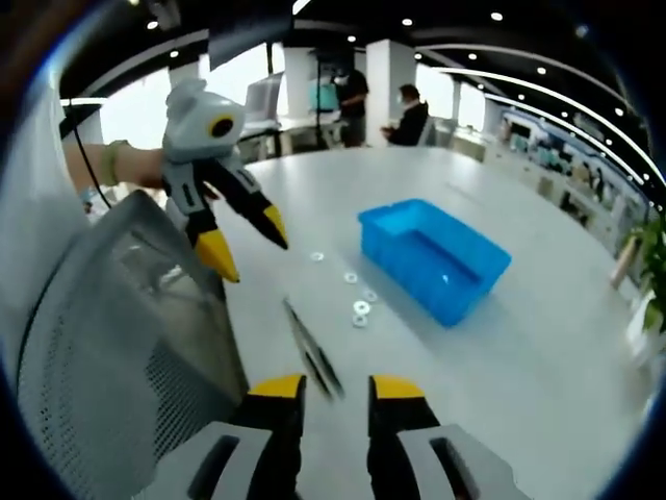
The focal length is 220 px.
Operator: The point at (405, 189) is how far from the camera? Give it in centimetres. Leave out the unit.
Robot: 47.9
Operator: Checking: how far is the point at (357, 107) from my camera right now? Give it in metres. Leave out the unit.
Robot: 1.913
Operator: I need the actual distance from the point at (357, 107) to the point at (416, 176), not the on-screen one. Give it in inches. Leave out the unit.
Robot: 78.0
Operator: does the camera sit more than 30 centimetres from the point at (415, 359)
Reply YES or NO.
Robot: NO
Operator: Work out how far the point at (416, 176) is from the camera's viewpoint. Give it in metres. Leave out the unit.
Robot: 0.562
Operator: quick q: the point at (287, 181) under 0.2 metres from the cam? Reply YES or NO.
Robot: NO
